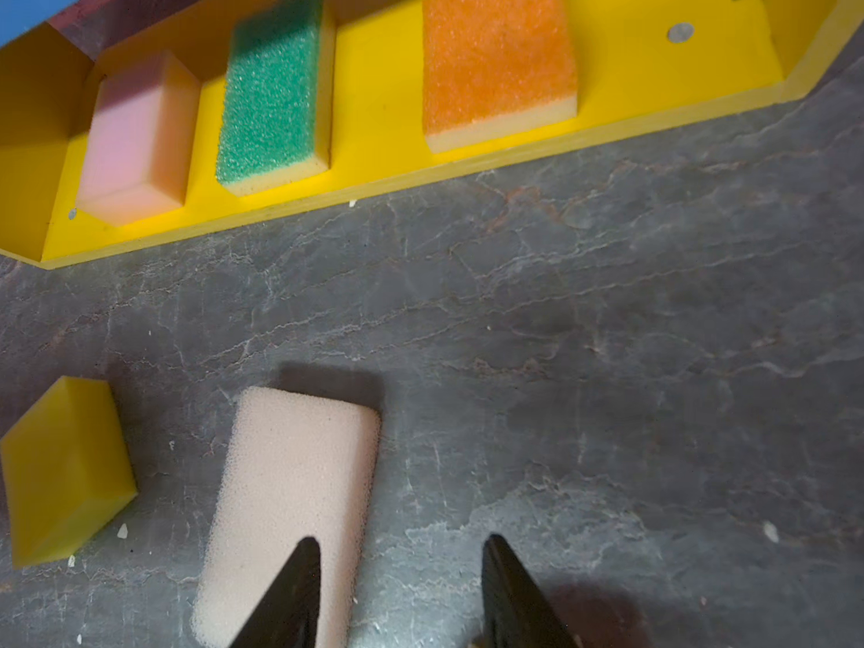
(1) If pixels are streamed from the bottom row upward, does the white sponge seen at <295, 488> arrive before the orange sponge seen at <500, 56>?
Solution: yes
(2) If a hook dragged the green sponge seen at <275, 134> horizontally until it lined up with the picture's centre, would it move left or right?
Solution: right
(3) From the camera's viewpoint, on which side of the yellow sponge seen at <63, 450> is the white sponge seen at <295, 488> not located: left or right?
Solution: left
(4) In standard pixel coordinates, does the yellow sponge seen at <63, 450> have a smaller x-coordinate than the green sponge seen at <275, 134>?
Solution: yes
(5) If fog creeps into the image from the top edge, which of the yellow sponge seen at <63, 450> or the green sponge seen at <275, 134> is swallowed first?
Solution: the green sponge
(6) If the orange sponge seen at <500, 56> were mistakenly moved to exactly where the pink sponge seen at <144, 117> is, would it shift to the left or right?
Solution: left
